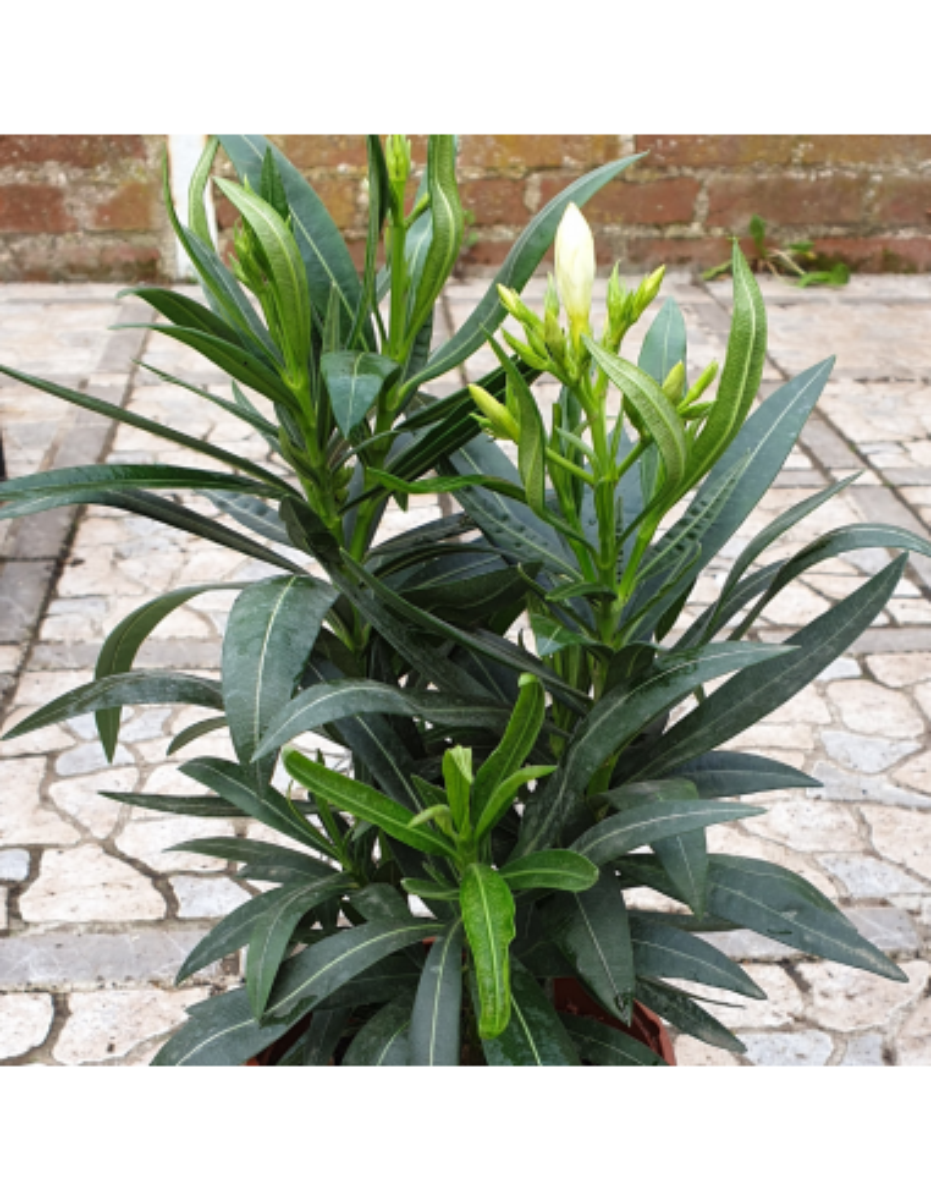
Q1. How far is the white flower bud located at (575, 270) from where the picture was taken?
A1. 70.7 cm.

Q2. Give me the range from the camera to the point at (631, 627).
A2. 78.6 cm.

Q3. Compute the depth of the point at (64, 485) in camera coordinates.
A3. 77.9 cm.

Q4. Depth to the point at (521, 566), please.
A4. 79.1 cm.

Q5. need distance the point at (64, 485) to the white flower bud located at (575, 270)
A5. 22.1 cm.

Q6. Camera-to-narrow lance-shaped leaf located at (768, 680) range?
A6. 79.4 cm.

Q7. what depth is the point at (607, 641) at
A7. 78.8 cm.

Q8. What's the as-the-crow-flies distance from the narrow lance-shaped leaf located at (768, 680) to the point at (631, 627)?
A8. 6.0 cm.

